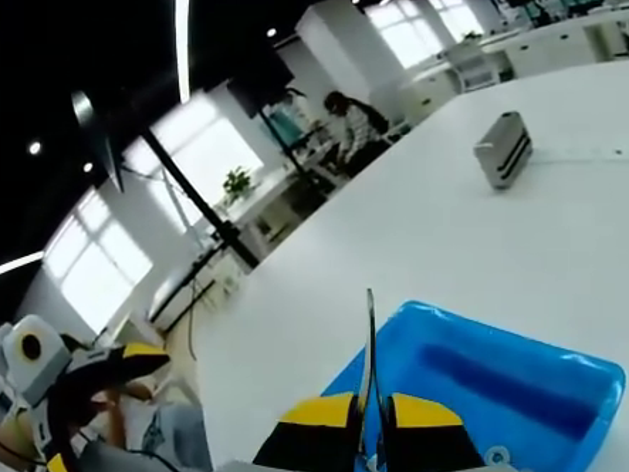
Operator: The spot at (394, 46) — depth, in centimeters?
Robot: The camera is 434.1 cm from the spot at (394, 46).
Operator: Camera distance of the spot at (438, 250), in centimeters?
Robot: Its depth is about 32.7 cm.
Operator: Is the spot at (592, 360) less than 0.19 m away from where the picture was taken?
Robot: yep
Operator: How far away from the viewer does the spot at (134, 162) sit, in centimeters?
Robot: About 372.0 cm from the camera.
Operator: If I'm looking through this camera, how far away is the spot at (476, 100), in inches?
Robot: Roughly 30.3 in.
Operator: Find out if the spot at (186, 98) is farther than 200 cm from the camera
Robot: yep
